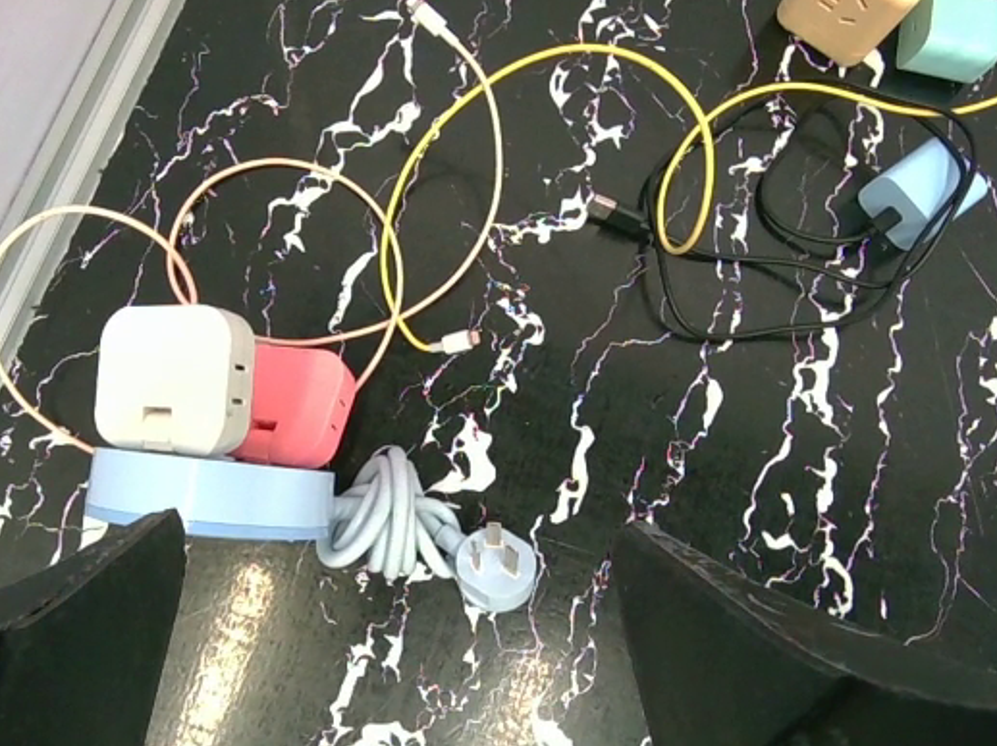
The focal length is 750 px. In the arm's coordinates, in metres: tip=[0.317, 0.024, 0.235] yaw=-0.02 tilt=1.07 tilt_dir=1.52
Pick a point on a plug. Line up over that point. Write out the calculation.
Plug: at (496, 563)
Going straight down, the gripper lands at: (385, 566)
Gap right in the image ≈ 0.049 m
Gap up in the image ≈ 0.001 m
Image right, in the arm's axes = (cos(yaw), sin(yaw)) = (cos(-0.02), sin(-0.02)) = (1.000, -0.020)
Image up, in the arm's axes = (-sin(yaw), cos(yaw)) = (0.020, 1.000)
Move = gap right × image right + gap up × image up = 0.049 × (1.000, -0.020) + 0.001 × (0.020, 1.000) = (0.049, 0.000) m
New position = tip + move = (0.317, 0.024) + (0.049, 0.000) = (0.366, 0.024) m
Distance to move = √(0.049² + 0.000²) = 0.049 m
Lined up before moving (within 0.02 m)? 0.049 ≥ 0.02, so no
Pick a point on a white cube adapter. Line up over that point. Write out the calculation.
White cube adapter: at (174, 382)
Going straight down, the gripper lands at: (385, 566)
Gap right in the image ≈ -0.081 m
Gap up in the image ≈ 0.065 m
Image right, in the arm's axes = (cos(yaw), sin(yaw)) = (cos(-0.02), sin(-0.02)) = (1.000, -0.020)
Image up, in the arm's axes = (-sin(yaw), cos(yaw)) = (0.020, 1.000)
Move = gap right × image right + gap up × image up = -0.081 × (1.000, -0.020) + 0.065 × (0.020, 1.000) = (-0.080, 0.067) m
New position = tip + move = (0.317, 0.024) + (-0.080, 0.067) = (0.237, 0.091) m
Distance to move = √((-0.080)² + 0.067²) = 0.104 m
Lined up before moving (within 0.02 m)? 0.104 ≥ 0.02, so no
